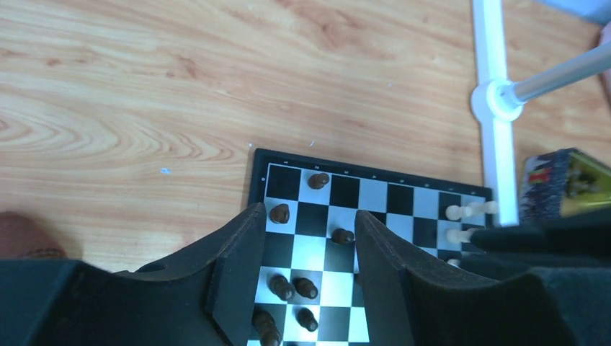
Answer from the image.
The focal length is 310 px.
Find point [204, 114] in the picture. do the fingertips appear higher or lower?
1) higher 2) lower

2) lower

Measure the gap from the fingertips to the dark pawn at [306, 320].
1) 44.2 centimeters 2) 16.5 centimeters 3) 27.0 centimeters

2) 16.5 centimeters

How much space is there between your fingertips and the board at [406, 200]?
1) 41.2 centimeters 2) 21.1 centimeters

2) 21.1 centimeters

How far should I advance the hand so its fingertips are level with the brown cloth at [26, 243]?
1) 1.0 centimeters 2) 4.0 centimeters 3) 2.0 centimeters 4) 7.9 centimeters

3) 2.0 centimeters

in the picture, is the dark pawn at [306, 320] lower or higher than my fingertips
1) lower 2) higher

1) lower

